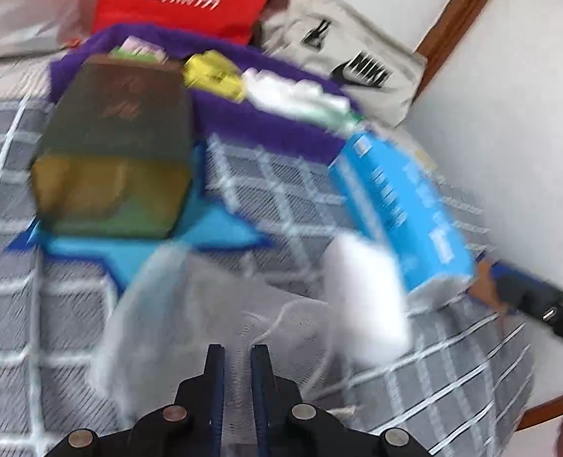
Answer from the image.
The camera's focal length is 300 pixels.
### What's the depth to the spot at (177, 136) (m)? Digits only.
0.14

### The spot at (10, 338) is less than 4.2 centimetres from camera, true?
no

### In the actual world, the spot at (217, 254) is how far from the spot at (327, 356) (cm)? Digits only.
9

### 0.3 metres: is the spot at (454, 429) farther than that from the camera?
no

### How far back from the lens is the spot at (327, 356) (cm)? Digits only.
16

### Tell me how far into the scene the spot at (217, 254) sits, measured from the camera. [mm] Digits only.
179

